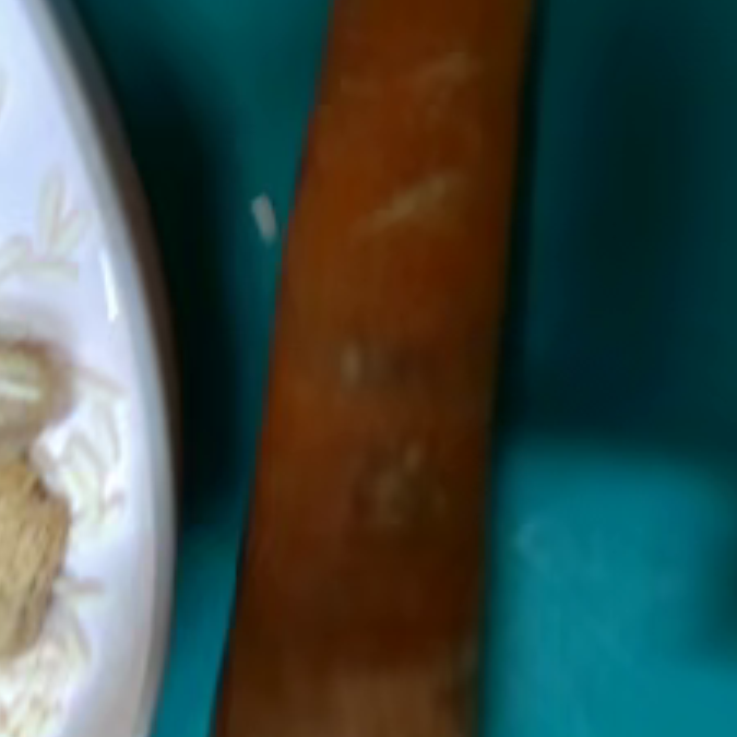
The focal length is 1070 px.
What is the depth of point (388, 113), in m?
0.083
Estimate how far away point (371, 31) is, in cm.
8.3
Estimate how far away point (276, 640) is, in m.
0.096
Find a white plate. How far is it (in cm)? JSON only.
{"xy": [113, 555], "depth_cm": 11.5}
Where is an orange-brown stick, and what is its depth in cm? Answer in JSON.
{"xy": [368, 519], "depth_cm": 9.1}
